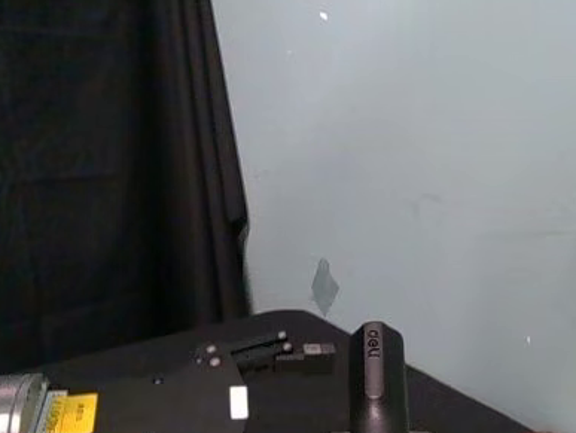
I need the actual distance from the spot at (72, 186) to the spot at (252, 146), not the on-screen one.
a: 40 centimeters b: 93 centimeters c: 27 centimeters d: 61 centimeters
Answer:
c
At what distance from the camera does the spot at (72, 186) appear?
a: 89 centimeters b: 54 centimeters c: 20 centimeters d: 33 centimeters
Answer:
a
what depth is the spot at (567, 262) at
a: 42 centimeters b: 22 centimeters
Answer:
a
Estimate how far from the lens the spot at (314, 365) is.
a: 15 centimeters b: 32 centimeters
Answer:
b
